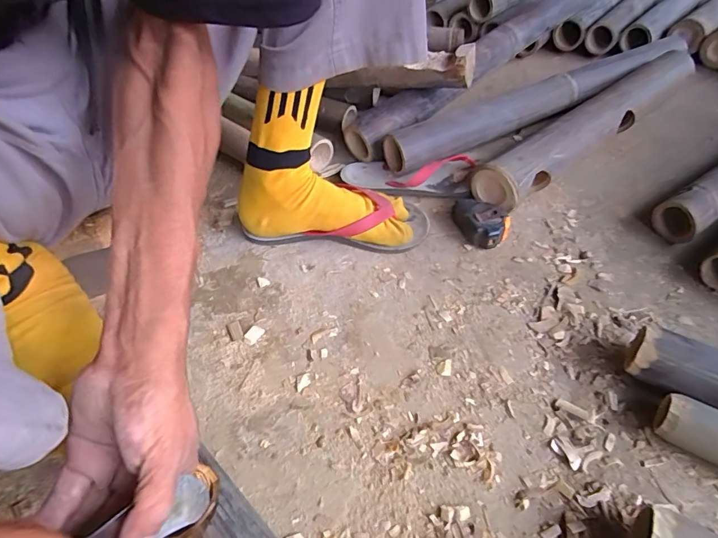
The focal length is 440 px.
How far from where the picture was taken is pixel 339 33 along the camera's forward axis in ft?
1.39

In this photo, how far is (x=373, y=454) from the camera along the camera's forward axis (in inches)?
15.54

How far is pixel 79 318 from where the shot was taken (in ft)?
1.25

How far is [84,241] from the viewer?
456mm

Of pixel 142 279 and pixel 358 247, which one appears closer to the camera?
pixel 142 279

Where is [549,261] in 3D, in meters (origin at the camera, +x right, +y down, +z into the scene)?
(0.241, -0.009, 0.529)

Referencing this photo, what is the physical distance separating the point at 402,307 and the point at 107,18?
1.227 ft

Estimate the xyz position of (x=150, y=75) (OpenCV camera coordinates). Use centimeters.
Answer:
(-14.0, -13.1, 31.1)

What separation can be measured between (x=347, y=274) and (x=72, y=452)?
0.32 m

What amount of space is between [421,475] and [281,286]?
261mm

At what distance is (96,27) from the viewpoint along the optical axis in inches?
14.84

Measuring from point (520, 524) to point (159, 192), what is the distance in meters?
0.37

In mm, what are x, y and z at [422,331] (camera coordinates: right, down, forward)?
(71, 69, 478)

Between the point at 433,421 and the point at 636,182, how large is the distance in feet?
1.63

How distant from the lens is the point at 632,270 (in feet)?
1.65

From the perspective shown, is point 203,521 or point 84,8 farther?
point 84,8

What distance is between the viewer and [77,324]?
1.241 feet

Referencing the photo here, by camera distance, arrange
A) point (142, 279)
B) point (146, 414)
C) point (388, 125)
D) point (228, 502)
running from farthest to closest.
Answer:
1. point (388, 125)
2. point (228, 502)
3. point (142, 279)
4. point (146, 414)

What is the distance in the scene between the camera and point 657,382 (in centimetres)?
37.6

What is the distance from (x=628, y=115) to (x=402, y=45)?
1.385 feet

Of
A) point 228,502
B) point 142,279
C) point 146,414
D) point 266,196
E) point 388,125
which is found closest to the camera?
point 146,414

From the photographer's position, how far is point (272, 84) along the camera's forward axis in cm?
44.5

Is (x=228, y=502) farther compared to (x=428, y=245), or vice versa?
(x=428, y=245)
